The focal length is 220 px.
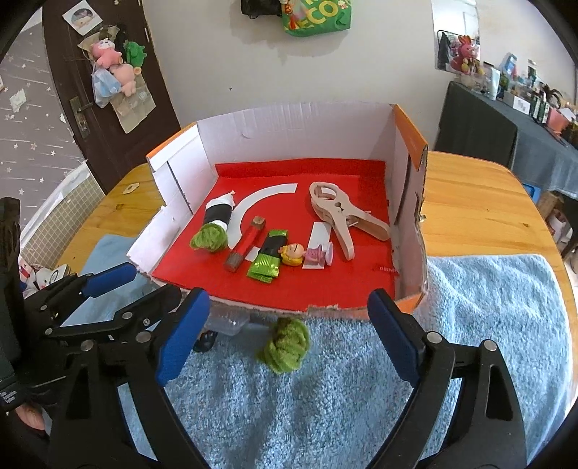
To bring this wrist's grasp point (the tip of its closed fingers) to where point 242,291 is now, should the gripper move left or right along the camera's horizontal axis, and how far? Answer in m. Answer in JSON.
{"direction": "left", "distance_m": 0.042}

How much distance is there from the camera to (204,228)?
0.22 meters

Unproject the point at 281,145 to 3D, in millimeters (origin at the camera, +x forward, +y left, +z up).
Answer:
(291, 8, 117)

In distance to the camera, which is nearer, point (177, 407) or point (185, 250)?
point (177, 407)

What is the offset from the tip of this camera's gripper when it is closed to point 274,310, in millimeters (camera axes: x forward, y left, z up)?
(1, 9, -13)

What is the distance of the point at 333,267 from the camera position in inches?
7.83

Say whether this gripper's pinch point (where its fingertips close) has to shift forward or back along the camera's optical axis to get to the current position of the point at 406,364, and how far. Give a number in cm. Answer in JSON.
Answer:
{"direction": "back", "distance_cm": 6.7}

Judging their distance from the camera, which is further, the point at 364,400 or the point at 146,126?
the point at 146,126

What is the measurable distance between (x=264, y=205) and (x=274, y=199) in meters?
0.02

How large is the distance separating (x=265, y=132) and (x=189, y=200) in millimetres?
142

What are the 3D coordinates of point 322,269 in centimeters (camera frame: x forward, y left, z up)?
(20.0, -3.2, -3.5)

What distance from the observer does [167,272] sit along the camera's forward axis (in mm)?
227

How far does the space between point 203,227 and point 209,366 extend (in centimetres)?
13.8

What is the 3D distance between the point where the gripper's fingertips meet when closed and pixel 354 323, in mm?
75

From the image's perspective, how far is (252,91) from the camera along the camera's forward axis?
115.4cm

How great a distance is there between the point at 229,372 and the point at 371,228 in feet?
0.60

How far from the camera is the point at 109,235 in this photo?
0.31 metres

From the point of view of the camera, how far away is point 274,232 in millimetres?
232

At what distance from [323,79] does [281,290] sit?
1.21m

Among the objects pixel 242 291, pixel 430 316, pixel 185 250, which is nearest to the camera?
pixel 430 316

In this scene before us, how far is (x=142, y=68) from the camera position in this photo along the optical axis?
0.95 metres

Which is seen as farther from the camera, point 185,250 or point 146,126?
point 146,126

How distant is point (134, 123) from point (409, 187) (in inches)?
60.11

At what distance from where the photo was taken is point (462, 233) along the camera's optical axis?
8.04 inches

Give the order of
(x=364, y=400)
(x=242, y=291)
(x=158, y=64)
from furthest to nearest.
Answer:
(x=158, y=64) → (x=242, y=291) → (x=364, y=400)

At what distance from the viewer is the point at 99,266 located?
26.5cm

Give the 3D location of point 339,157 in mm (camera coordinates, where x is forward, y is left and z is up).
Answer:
(281, -70, 97)
